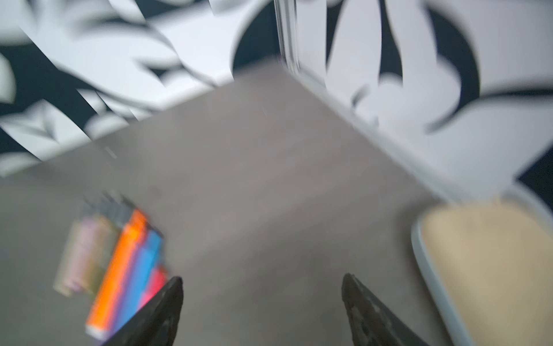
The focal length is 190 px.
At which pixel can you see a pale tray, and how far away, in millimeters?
[494, 269], 115 millimeters

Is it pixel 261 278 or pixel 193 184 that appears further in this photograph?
pixel 193 184

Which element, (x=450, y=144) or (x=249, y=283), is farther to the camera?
(x=450, y=144)

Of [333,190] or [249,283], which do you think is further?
[333,190]

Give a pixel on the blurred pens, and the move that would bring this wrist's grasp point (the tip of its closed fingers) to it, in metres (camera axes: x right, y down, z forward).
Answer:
(119, 269), offset (-0.150, 0.042, 0.108)

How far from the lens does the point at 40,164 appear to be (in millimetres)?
396

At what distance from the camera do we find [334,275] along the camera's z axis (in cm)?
16.9

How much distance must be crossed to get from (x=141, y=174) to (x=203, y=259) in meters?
0.187

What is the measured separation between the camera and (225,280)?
18.7 centimetres

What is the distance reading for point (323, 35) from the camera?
379mm

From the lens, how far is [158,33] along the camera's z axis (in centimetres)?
41.0

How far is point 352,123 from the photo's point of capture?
0.276m

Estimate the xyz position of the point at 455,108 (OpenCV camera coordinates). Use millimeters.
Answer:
(212, -69, 215)

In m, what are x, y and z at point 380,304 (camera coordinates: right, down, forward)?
(0.042, 0.044, 0.071)

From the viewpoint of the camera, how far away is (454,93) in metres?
0.210

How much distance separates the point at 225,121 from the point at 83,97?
354mm

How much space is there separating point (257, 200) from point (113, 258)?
0.550 ft

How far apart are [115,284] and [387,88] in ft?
1.342

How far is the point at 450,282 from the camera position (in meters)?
0.125
